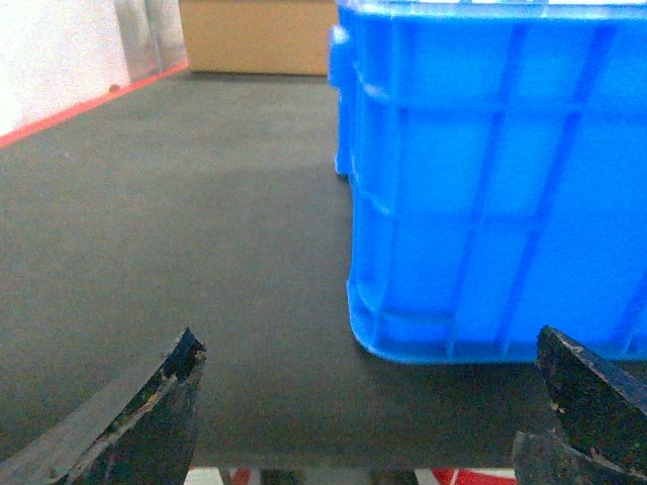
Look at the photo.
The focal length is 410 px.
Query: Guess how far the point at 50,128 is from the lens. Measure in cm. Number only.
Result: 63.2
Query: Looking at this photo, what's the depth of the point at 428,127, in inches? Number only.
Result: 6.1
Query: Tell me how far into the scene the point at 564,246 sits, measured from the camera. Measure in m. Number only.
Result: 0.182
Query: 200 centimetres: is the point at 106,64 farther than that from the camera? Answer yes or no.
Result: No.
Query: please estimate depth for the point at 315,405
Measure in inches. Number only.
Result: 8.3
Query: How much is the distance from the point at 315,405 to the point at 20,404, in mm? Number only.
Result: 152
